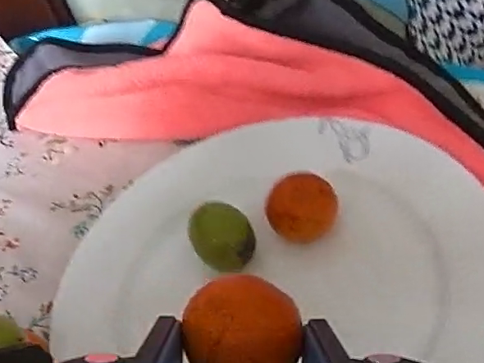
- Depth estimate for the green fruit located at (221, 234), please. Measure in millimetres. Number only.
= 264
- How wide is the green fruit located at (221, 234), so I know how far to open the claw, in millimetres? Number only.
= 33
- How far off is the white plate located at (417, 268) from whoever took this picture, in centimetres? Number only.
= 25.1
